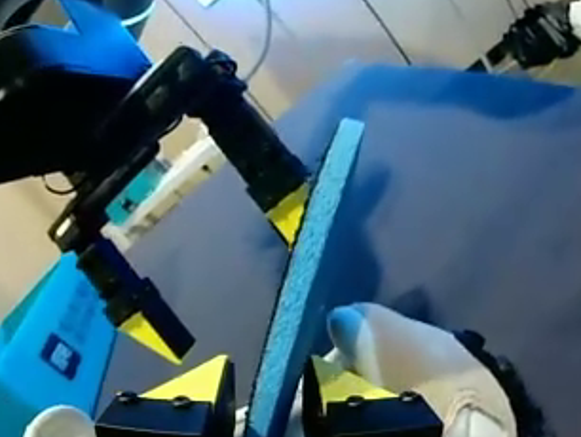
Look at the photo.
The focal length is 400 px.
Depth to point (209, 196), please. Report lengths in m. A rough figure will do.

It's 0.83 m away.

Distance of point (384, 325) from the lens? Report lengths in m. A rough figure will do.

The camera is 0.11 m from point (384, 325).

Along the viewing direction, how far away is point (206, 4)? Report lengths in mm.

Approximately 1515 mm.

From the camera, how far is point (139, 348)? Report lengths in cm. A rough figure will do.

About 49 cm from the camera.

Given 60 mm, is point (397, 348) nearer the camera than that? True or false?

false

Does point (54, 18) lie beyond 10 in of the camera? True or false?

false

